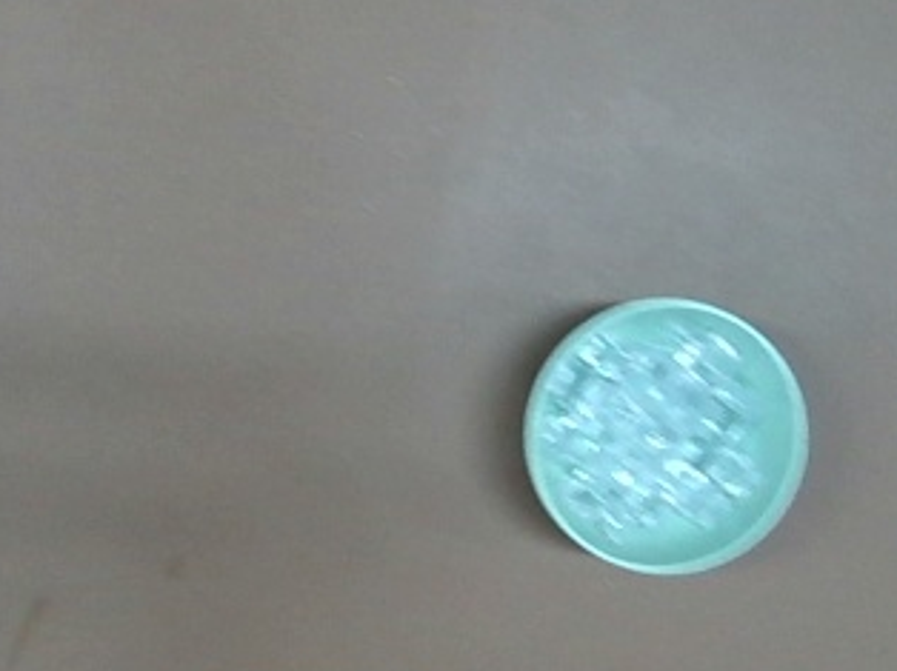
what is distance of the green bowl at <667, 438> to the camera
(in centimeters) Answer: 56.2
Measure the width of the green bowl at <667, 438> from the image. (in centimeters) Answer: 13.9
